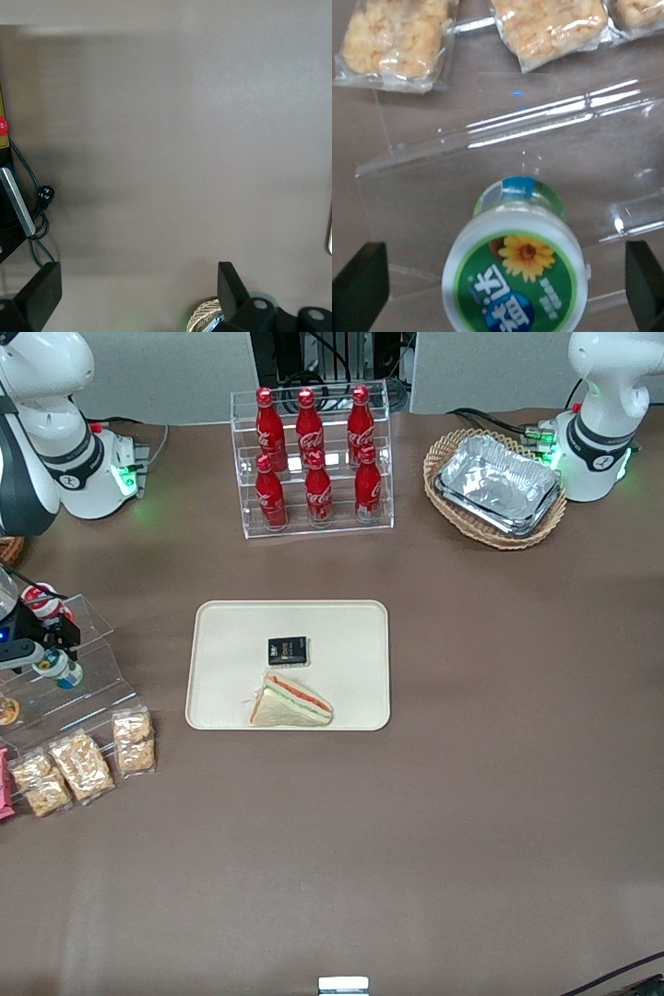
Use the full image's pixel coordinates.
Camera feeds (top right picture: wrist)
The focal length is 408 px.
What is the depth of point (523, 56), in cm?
26.9
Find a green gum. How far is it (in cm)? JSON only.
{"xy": [513, 278], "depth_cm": 14.9}
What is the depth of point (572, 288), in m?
0.150
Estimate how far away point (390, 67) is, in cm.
25.8
